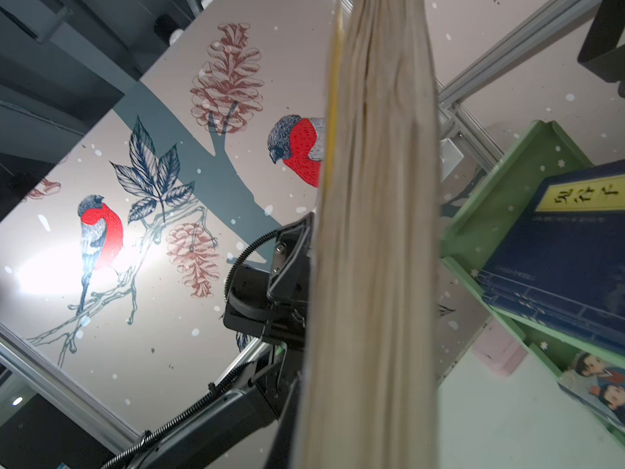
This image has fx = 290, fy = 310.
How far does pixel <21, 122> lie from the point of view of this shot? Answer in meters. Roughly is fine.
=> 2.18 m
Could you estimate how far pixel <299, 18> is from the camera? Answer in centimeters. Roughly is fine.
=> 67 cm
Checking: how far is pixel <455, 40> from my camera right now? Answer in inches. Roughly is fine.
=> 22 in
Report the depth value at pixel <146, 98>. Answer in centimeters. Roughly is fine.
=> 66 cm
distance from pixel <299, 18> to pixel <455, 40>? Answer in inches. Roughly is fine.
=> 14 in
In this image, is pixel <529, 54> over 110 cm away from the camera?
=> Nope
